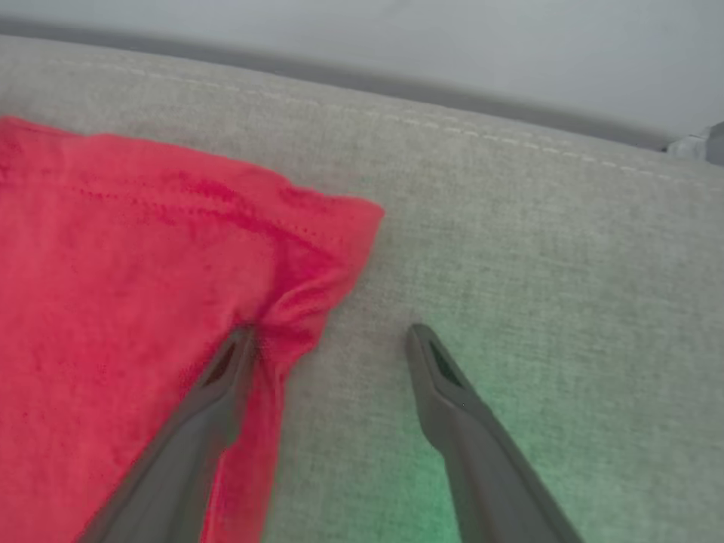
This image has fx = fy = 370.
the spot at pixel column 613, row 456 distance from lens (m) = 0.120
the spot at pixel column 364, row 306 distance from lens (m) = 0.120
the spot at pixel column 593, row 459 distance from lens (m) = 0.119
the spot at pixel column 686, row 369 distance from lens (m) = 0.130
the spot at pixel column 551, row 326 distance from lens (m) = 0.128
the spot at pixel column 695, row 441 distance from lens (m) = 0.124
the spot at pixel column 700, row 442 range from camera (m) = 0.124
